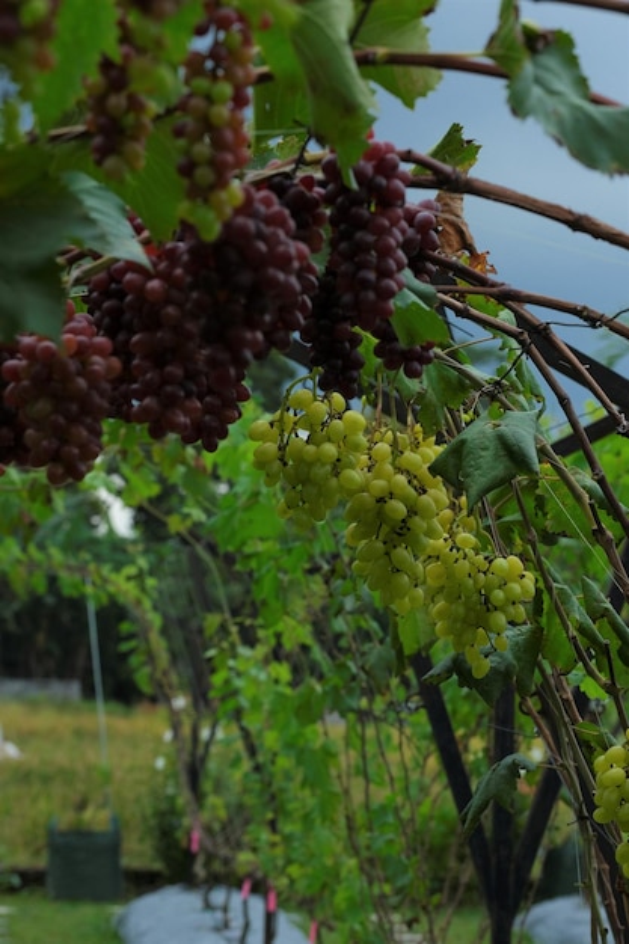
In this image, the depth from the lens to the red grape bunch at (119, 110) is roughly 4.8 ft.
